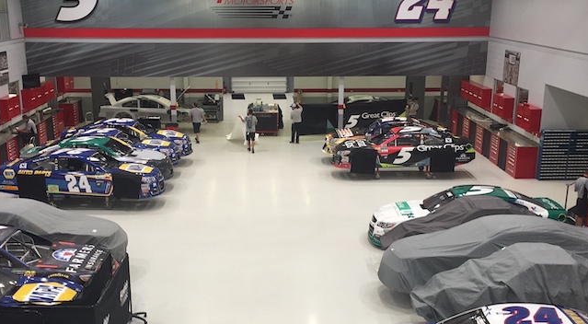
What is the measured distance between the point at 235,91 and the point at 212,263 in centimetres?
1596

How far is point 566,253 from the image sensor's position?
8426 mm

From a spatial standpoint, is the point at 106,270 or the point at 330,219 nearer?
the point at 106,270

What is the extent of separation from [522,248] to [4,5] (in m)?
16.7

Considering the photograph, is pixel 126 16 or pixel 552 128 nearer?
pixel 552 128

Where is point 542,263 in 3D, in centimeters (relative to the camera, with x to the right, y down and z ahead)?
(301, 124, 816)

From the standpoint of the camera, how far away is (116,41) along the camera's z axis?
68.5ft

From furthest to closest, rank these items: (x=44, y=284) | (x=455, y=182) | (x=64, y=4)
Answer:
1. (x=64, y=4)
2. (x=455, y=182)
3. (x=44, y=284)

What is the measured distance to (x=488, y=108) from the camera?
20.7 metres

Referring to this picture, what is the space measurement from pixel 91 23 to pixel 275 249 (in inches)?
483

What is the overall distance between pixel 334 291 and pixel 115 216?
5.76 meters

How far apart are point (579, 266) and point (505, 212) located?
9.16 feet

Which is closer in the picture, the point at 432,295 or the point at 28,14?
the point at 432,295

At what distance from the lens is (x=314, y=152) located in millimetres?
20160

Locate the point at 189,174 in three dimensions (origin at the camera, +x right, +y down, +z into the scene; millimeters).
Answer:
(-2762, 328, 17419)

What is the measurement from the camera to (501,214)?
11063mm

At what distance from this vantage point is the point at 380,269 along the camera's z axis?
9.69 meters

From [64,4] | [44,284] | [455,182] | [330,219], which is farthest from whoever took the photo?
[64,4]

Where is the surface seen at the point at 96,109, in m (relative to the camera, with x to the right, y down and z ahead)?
(-7.54, -1.98, 25.19)

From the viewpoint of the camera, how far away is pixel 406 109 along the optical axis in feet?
78.0

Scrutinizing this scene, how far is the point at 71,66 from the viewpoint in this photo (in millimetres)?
21111

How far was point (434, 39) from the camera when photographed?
69.8ft

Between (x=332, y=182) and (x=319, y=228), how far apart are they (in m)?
3.76
